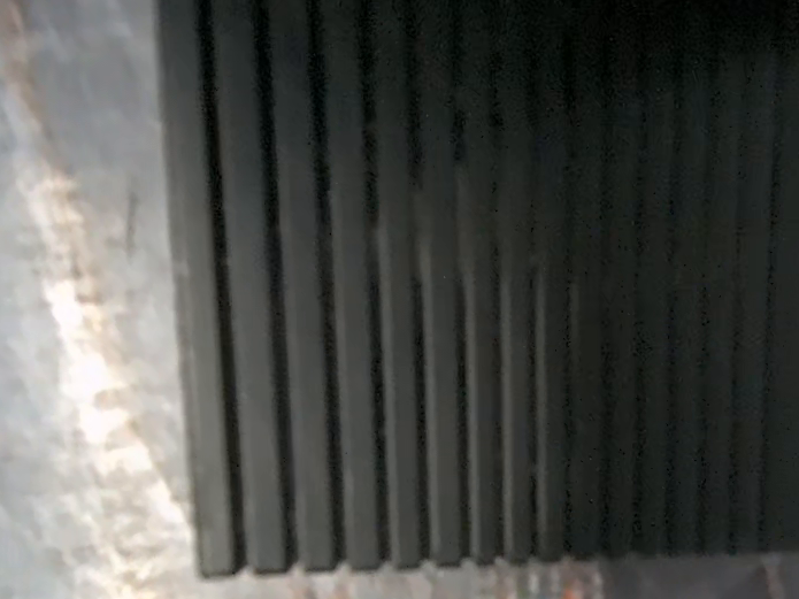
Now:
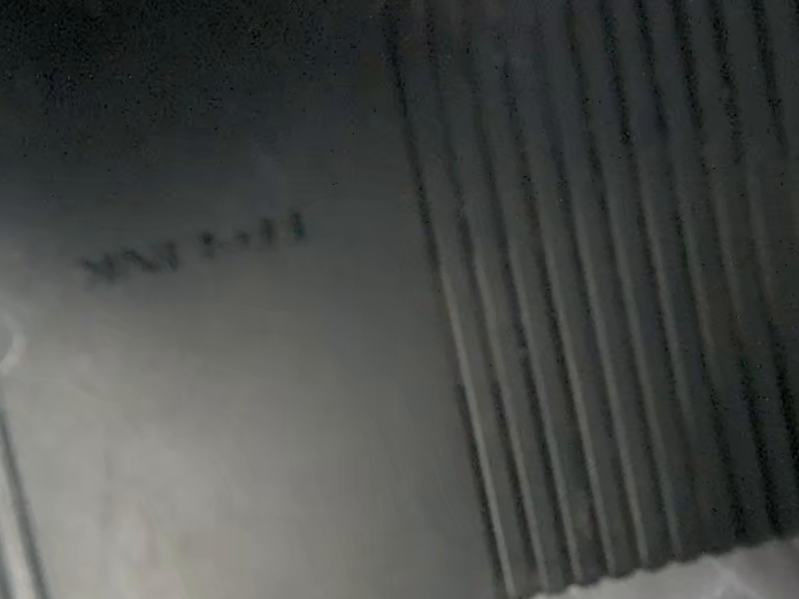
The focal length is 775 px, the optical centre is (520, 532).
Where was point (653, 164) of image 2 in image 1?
out of view
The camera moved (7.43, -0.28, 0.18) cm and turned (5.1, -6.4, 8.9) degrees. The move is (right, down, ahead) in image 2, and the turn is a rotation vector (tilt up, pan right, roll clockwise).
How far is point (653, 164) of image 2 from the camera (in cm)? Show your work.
Same point in image 1: out of view, so can't triangulate
Estimated depth ≈ 6.7 cm
